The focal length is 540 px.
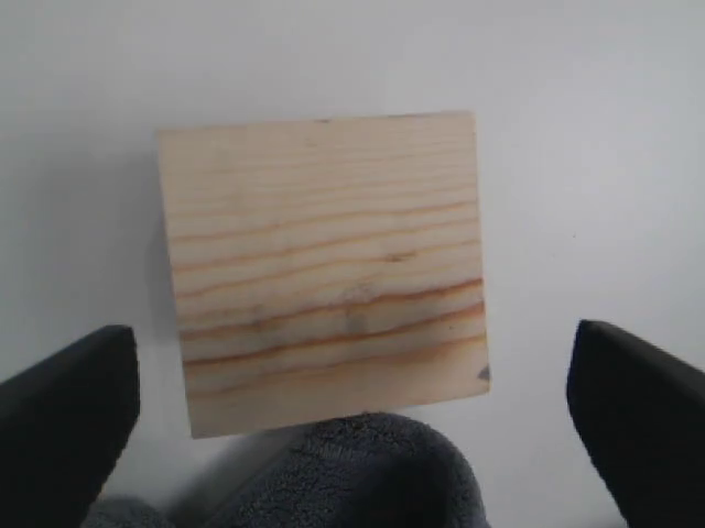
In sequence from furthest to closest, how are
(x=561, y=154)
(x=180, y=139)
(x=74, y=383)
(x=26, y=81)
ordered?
1. (x=561, y=154)
2. (x=26, y=81)
3. (x=180, y=139)
4. (x=74, y=383)

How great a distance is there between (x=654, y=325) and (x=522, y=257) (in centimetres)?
7.5

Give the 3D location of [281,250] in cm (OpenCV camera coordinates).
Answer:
(-1.7, 0.3, 13.1)

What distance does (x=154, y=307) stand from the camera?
0.21 m

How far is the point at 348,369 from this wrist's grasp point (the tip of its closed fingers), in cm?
2.1

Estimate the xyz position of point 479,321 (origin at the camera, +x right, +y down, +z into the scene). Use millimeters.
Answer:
(35, 22, 145)

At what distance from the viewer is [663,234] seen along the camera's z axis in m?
0.25

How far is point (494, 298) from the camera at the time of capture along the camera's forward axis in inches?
9.41

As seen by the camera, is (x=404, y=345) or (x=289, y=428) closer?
(x=404, y=345)

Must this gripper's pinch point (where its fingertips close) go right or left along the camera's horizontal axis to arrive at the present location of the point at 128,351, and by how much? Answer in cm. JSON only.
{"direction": "left", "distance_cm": 4.8}

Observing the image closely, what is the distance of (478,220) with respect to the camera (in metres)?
0.14

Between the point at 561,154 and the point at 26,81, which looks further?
the point at 561,154

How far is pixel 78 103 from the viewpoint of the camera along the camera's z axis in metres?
0.20

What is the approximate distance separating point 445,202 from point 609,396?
59 millimetres

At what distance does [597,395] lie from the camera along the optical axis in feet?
0.36

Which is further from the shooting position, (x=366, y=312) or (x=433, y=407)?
(x=433, y=407)

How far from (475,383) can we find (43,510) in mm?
104

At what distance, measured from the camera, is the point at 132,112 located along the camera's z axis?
0.20 m

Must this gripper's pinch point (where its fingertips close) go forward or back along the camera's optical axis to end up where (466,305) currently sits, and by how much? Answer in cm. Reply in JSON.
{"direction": "forward", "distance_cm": 2.5}

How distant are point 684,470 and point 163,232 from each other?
0.592 feet

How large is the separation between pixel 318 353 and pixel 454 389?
39 mm

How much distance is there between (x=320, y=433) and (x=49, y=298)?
0.11 m

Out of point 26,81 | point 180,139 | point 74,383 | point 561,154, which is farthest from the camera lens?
point 561,154

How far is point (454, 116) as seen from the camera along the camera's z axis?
0.14 meters

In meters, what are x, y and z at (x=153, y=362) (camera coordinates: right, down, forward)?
(-0.077, 0.048, 0.214)

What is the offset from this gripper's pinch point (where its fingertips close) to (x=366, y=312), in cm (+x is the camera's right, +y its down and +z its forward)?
(0.2, -1.3, 1.9)

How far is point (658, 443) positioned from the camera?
0.09 metres
